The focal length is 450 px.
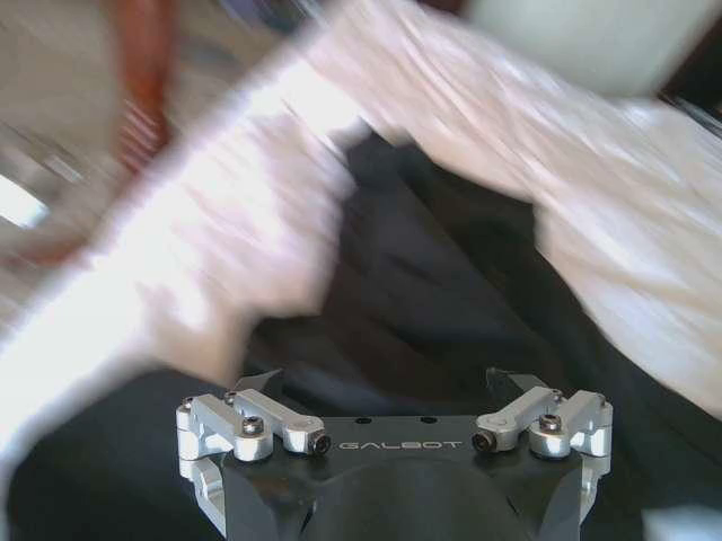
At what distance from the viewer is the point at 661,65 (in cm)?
326.0

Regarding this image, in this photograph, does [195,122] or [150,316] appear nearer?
[150,316]

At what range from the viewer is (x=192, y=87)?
1890 millimetres

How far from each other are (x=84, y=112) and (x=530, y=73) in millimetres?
1511

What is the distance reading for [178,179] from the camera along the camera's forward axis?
48.0 centimetres

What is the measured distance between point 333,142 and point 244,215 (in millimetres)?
253

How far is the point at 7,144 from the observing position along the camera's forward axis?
4.252 feet

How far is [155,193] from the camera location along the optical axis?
460 mm

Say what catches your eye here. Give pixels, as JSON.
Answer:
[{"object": "dark cloth", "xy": [417, 292]}]

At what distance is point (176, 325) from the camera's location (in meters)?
0.35

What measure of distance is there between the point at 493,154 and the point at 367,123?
245 mm

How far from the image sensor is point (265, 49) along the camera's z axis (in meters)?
2.45

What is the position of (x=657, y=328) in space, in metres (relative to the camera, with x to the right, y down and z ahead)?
(0.411, 0.072, 0.618)

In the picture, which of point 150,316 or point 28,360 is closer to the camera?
point 28,360

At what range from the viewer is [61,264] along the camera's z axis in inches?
38.96

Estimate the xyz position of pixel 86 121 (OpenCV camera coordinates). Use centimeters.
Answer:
(-93.9, -52.9, 149.6)

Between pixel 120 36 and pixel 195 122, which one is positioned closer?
pixel 120 36

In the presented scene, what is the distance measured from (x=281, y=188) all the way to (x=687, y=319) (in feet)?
2.02
